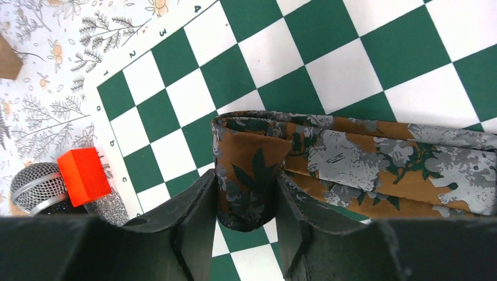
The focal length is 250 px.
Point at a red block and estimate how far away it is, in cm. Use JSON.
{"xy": [80, 164], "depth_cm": 23.4}
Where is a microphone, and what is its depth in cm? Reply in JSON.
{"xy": [38, 190], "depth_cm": 22.6}
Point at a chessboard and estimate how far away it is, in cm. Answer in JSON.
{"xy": [390, 61], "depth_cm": 15.3}
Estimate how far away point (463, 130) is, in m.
0.137
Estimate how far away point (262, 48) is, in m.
0.180
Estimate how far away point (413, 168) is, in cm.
13.9
